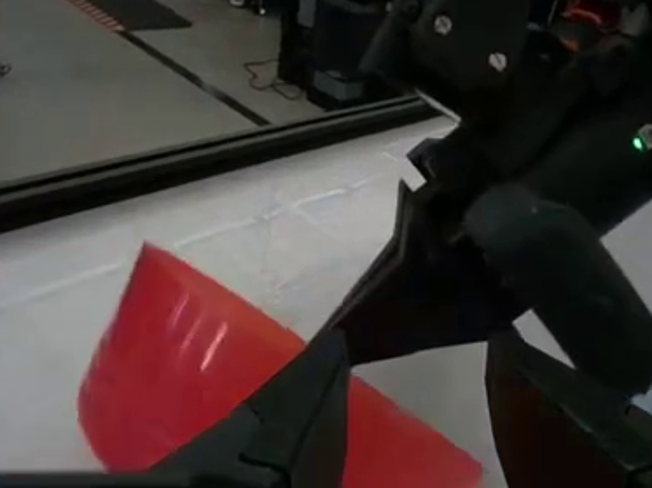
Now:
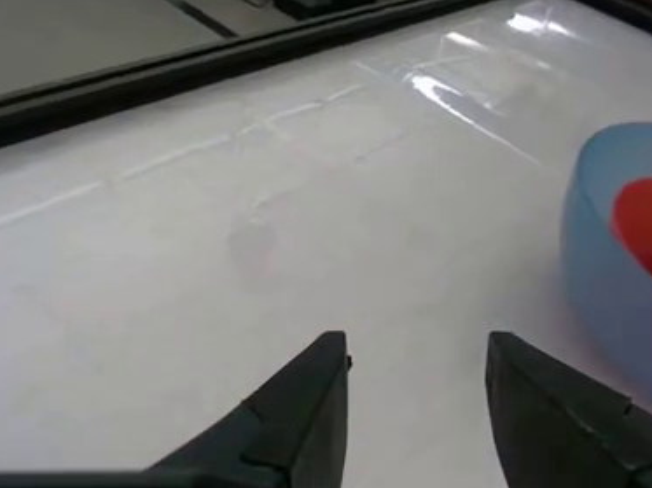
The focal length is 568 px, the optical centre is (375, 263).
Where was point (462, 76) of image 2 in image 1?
hidden
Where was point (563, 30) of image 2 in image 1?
hidden
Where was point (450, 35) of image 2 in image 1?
hidden
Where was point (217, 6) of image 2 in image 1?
[254, 97]
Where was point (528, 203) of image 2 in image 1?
hidden
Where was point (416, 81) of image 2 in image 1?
hidden
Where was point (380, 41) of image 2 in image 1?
[408, 131]
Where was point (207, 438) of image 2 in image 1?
on the gripper
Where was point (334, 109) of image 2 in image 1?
[365, 191]
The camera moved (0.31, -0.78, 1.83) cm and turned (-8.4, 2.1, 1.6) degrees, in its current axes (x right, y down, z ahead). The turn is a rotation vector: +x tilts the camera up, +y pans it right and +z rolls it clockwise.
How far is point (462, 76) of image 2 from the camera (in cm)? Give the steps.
Match in image 1: hidden, so can't triangulate
Depth ≈ 44.5 cm
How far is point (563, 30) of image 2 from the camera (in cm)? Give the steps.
Match in image 1: hidden, so can't triangulate
Depth ≈ 56.4 cm
